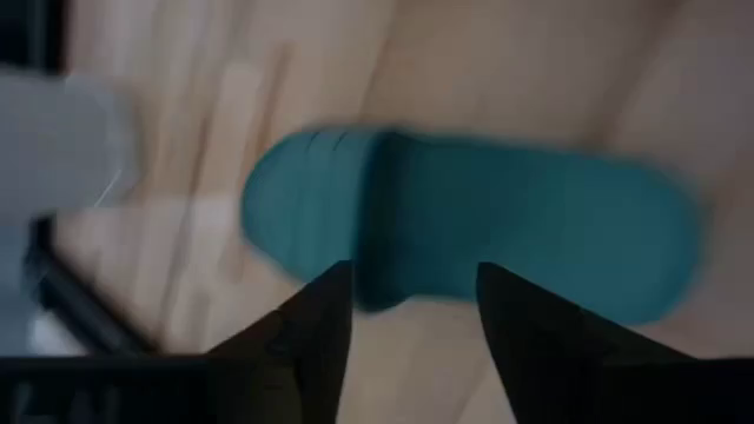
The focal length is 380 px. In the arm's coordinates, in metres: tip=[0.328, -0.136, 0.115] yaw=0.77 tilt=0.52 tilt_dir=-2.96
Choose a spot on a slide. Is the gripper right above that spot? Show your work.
Slide: at (531, 224)
Going straight down, the gripper lands at: (483, 238)
Offset right in the image ≈ 0.024 m
Offset up in the image ≈ 0.009 m
Image right, in the arm's axes = (cos(yaw), sin(yaw)) = (cos(0.77), sin(0.77)) = (0.718, 0.696)
Image up, in the arm's axes = (-sin(yaw), cos(yaw)) = (-0.696, 0.718)
Move = offset right · image right + offset up · image up = 0.024 · (0.718, 0.696) + 0.009 · (-0.696, 0.718) = (0.011, 0.023) m
New position = tip + move = (0.328, -0.136) + (0.011, 0.023) = (0.339, -0.113) m
Length of the move = √(0.011² + 0.023²) = 0.025 m
Lined up (within 0.02 m)? 0.025 ≥ 0.02, so no
